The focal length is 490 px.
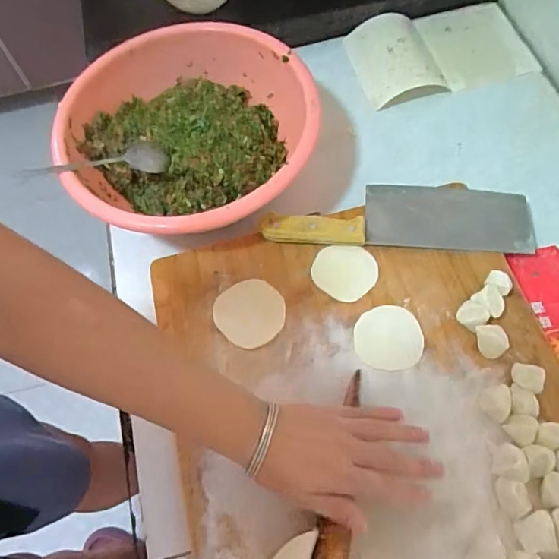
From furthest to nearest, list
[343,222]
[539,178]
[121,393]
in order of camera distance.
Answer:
[539,178] > [343,222] > [121,393]

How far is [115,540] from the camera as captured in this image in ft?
3.434

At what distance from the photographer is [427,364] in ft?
1.541

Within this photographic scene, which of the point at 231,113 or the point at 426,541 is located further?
the point at 231,113

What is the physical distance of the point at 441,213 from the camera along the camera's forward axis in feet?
1.758

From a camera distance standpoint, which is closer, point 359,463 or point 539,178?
point 359,463

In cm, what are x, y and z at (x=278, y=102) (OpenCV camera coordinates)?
(-0.1, -22.2, 61.6)

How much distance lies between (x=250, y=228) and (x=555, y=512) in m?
0.389

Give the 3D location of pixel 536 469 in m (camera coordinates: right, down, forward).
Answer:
(0.218, 0.162, 0.417)

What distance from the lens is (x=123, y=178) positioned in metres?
0.594

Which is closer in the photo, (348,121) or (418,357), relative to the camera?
(418,357)

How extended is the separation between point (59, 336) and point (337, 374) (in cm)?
26.0

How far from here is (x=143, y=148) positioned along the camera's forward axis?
561 mm

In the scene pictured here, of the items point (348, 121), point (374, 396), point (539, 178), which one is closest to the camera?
point (374, 396)

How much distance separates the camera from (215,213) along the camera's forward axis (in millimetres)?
487

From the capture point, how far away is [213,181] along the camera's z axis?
0.546 meters

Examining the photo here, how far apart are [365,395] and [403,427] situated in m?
0.061

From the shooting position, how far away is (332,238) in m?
0.527

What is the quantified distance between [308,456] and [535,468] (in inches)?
7.93

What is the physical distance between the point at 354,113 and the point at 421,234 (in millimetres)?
224

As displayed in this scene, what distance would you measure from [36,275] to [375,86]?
515 millimetres

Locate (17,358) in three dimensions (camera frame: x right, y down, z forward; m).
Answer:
(-0.168, 0.050, 0.315)

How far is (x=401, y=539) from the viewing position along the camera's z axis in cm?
41.0
